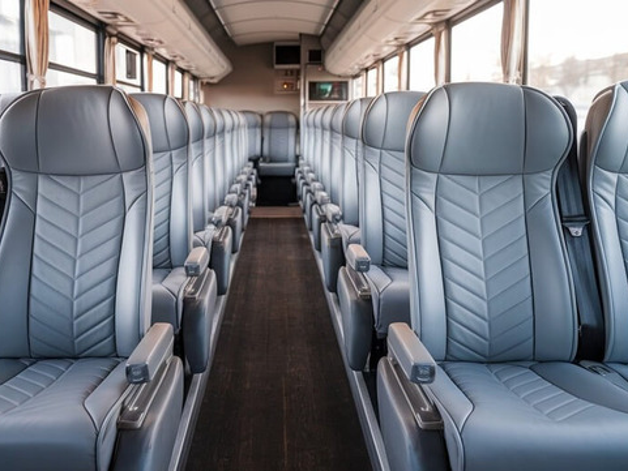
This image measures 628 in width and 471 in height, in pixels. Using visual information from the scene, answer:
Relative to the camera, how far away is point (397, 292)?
2636 mm

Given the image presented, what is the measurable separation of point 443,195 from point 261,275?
11.2 feet

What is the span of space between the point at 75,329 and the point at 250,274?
3.42m

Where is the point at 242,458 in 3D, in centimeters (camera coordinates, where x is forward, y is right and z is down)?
(239, -29, 91)

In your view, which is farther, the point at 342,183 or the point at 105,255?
the point at 342,183

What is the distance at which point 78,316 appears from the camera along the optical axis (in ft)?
6.18

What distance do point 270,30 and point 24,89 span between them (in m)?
9.30

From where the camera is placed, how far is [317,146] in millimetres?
6581

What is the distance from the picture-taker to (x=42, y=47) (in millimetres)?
4902

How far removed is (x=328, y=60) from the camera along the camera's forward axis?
12.9m

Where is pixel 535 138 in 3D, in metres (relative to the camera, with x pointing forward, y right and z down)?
(2.00, 0.73, -0.32)

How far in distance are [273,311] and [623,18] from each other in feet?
9.54

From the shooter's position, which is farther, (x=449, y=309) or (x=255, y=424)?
(x=255, y=424)

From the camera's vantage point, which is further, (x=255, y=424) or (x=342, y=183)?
(x=342, y=183)

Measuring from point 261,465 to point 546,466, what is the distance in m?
1.24

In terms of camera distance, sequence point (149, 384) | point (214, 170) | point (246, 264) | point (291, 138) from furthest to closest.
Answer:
1. point (291, 138)
2. point (246, 264)
3. point (214, 170)
4. point (149, 384)

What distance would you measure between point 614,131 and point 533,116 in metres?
0.25

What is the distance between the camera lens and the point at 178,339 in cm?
264

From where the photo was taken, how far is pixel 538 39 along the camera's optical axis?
4910 mm

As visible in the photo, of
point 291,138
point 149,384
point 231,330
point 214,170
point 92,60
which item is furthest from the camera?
point 291,138

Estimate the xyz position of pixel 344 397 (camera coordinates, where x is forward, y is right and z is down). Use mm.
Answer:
(2961, 148, 806)

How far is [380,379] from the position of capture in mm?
1934

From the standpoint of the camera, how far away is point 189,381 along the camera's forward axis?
285cm
